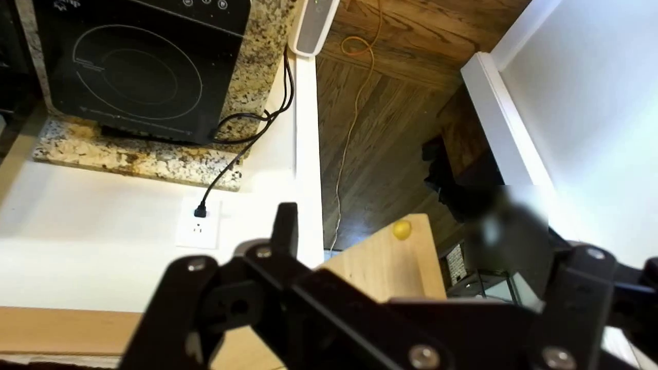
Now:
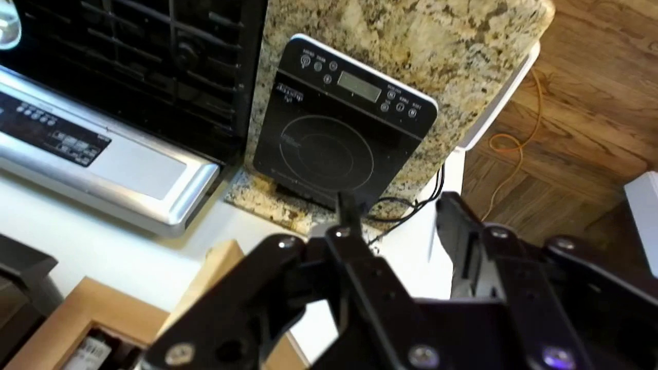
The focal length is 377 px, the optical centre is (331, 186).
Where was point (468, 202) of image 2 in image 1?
[335, 113]
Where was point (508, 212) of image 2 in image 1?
[372, 115]
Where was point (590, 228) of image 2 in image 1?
[441, 114]
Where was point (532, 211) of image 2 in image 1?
[392, 110]
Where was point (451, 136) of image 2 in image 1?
[277, 29]
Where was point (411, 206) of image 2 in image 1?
[262, 120]
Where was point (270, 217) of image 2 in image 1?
[102, 166]
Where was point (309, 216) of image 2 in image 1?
[153, 155]
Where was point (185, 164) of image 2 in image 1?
out of view
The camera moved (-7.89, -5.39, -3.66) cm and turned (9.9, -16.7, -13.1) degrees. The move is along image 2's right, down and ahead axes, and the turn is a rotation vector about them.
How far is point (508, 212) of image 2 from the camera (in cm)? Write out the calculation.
In image 1: (372, 115)
Lens distortion: small
Without the rotation = (372, 115) rotated by (-9.9, 16.7, 13.1) degrees = (497, 203)
Shift in x = 497 - 508 = -11 px
Pixels from centre = 497 - 331 = 166 px
Depth = (focal length · move right - pixels from centre · move ahead) / shift = (377 · (-7.89) - 166 · (-3.66)) / (-11) = (-2974.53 - (-607.56)) / (-11) = -2366.97 / (-11) = 215.2 cm
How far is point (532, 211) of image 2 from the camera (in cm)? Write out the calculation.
In image 1: (392, 110)
Lens distortion: small
Without the rotation = (392, 110) rotated by (-9.9, 16.7, 13.1) degrees = (521, 202)
Shift in x = 521 - 532 = -11 px
Pixels from centre = 521 - 331 = 190 px
Depth = (focal length · move right - pixels from centre · move ahead) / shift = (377 · (-7.89) - 190 · (-3.66)) / (-11) = (-2974.53 - (-695.4)) / (-11) = -2279.13 / (-11) = 207.2 cm
